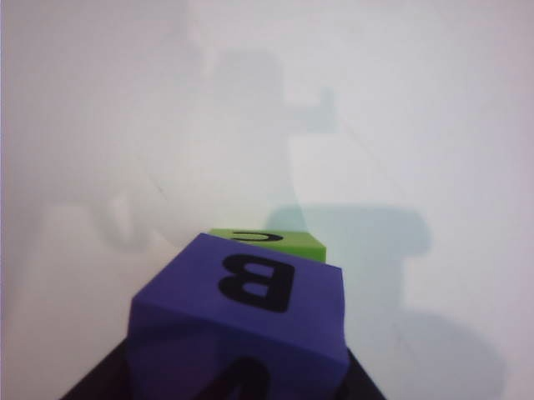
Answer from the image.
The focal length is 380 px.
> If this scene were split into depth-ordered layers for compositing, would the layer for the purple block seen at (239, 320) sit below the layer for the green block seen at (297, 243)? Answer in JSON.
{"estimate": "no"}
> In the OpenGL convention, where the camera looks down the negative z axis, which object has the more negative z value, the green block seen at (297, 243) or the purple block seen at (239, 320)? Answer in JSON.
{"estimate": "the green block"}
